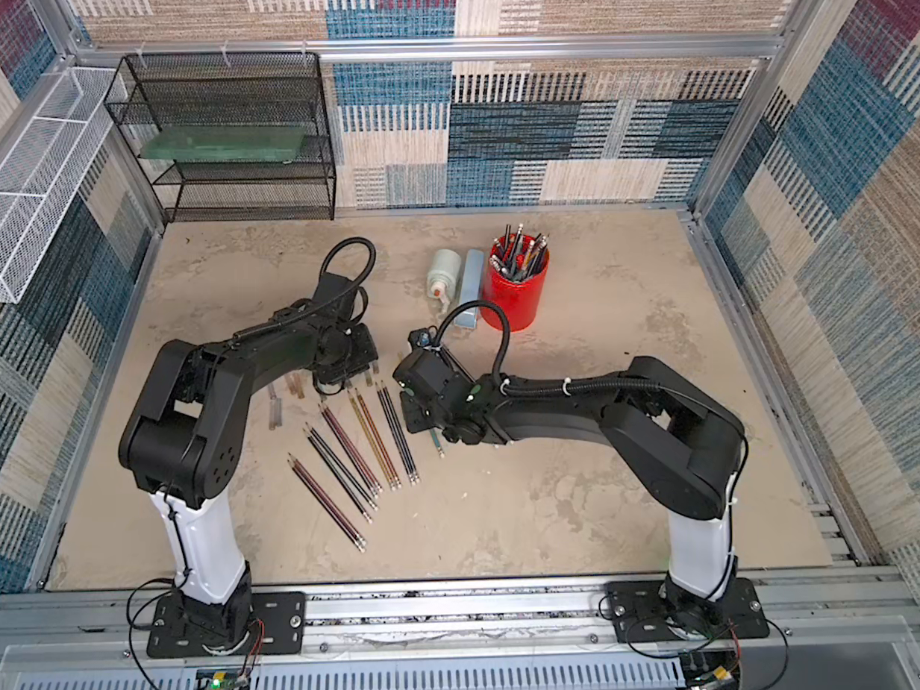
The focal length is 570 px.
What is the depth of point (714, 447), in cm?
51.2
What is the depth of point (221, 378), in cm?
51.6
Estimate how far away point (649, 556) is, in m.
0.81
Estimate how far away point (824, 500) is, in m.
0.89
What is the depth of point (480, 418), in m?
0.67
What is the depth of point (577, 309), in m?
1.06
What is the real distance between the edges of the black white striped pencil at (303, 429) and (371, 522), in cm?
18.0
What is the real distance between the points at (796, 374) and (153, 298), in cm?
118.7
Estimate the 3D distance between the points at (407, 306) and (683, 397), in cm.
63.8
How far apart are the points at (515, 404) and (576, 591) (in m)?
0.35
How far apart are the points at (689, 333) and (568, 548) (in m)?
0.46
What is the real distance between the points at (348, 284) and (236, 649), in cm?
49.3
